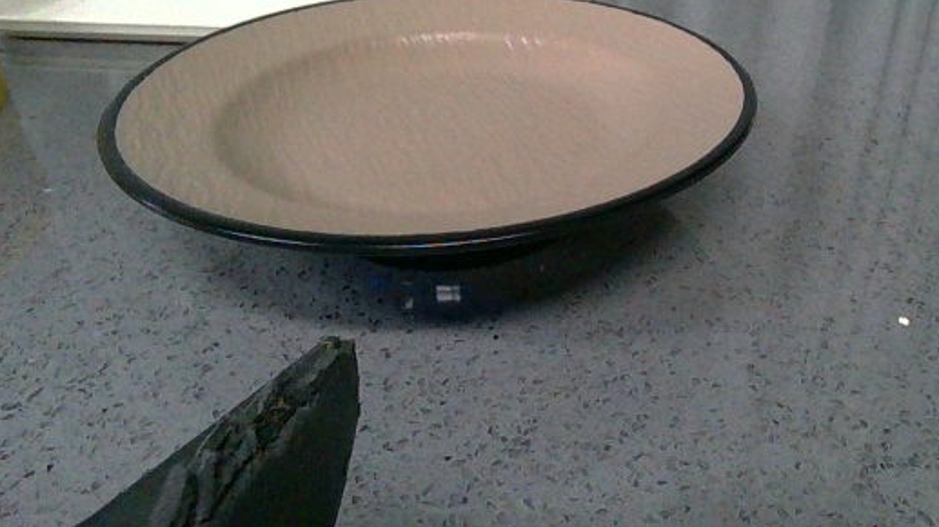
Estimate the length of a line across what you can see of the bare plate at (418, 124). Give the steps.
Actual size ~ 20.2 cm
Edge pixels: (100, 136), (752, 112)
Size in pixels = sqrt((752 - 100)**2 + (136 - 112)**2) = 652 px
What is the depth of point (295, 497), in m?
0.082
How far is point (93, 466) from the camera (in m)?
0.173
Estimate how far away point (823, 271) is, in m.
0.247
